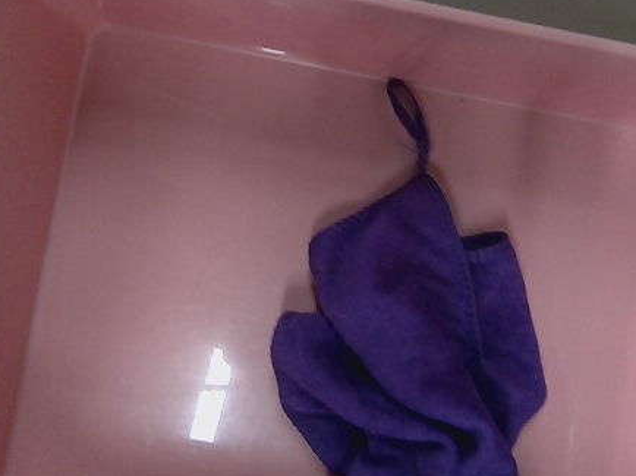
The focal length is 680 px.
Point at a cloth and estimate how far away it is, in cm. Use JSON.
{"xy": [411, 381], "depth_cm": 29.1}
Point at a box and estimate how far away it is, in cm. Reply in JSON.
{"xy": [153, 119], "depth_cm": 31.9}
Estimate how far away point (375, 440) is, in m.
0.305
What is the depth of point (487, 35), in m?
0.235
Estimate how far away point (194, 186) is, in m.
0.320
